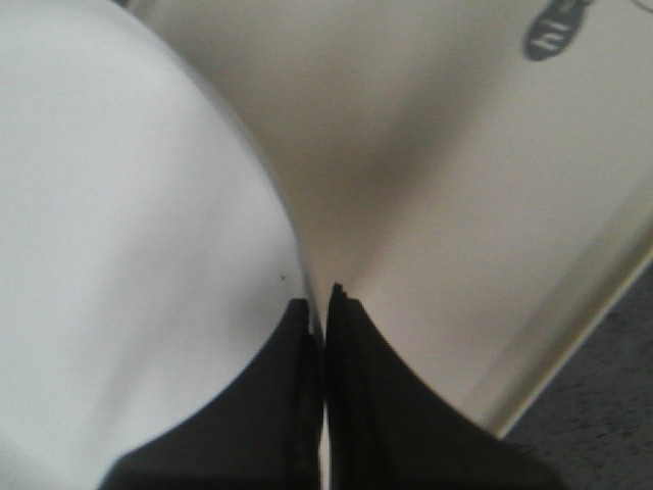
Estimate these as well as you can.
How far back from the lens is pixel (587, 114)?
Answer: 206 mm
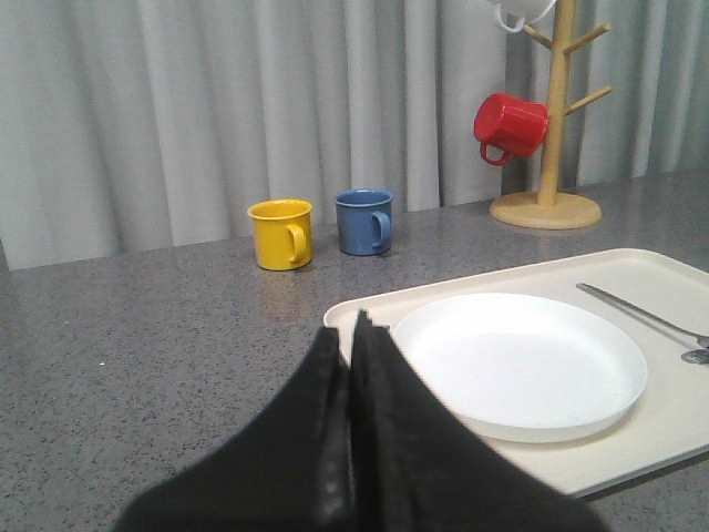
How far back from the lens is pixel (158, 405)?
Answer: 409 mm
